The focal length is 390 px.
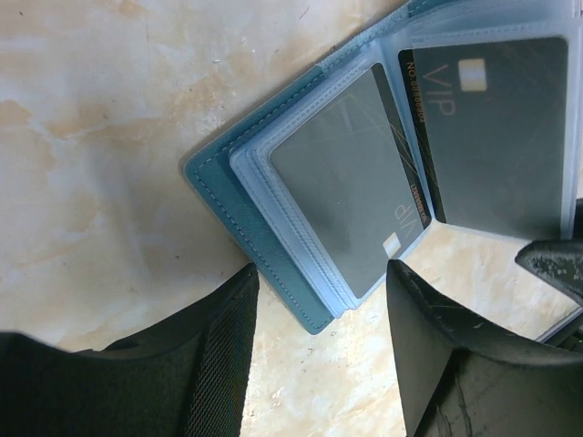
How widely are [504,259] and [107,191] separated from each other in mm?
260

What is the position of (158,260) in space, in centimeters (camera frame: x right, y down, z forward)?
(-4.3, 1.4, 13.3)

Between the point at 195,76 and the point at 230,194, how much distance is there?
0.037 meters

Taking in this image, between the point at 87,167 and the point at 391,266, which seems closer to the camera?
the point at 87,167

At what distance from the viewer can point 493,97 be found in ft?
0.427

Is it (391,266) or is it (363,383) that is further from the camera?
(363,383)

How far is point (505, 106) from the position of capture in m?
0.129

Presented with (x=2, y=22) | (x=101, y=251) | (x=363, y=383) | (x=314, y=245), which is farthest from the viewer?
(x=363, y=383)

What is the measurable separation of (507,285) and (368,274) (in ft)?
0.602

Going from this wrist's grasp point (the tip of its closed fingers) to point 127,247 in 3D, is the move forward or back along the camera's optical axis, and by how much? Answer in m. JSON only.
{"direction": "back", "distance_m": 0.023}

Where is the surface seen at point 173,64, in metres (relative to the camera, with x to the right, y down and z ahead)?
(-0.033, -0.044, 0.113)

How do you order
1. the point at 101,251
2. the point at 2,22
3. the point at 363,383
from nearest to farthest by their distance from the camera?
the point at 2,22 < the point at 101,251 < the point at 363,383

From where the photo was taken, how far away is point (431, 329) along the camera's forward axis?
8.2 cm

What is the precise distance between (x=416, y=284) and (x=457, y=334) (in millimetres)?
37

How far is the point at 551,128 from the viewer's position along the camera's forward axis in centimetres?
12.1

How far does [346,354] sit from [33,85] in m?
0.176

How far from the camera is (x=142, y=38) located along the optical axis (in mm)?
107

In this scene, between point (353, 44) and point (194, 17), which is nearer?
point (194, 17)

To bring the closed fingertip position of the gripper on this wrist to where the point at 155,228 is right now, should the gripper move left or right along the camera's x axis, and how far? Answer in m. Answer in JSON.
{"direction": "left", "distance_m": 0.055}

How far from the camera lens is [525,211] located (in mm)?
147

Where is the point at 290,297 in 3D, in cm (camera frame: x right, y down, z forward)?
(0.0, 3.2, 16.3)

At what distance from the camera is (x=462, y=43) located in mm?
127

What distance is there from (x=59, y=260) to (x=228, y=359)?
5.9 cm

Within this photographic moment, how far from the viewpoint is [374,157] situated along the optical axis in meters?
0.144

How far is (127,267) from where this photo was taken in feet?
0.420

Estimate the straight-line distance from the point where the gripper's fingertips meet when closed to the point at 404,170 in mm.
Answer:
52

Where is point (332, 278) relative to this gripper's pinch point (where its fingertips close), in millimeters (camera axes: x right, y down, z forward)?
(4, 5, 11)
